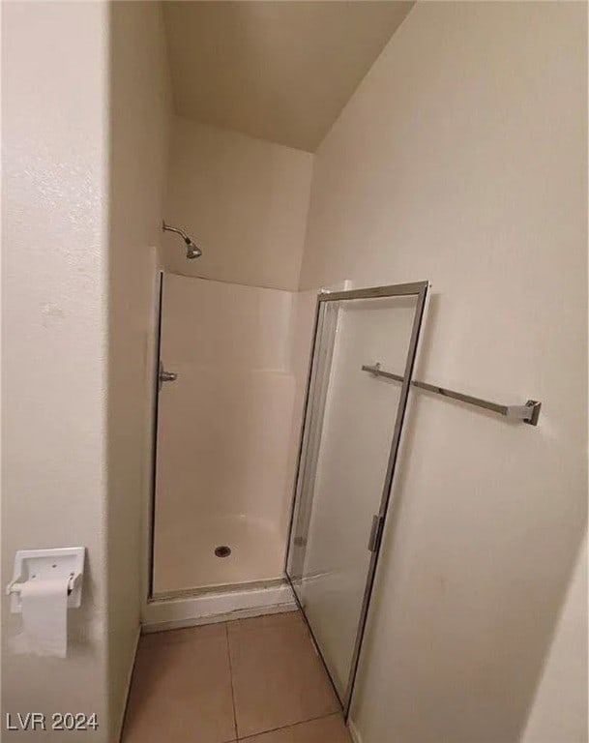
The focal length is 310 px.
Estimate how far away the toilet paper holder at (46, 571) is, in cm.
77.3
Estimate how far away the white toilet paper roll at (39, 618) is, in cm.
74.7
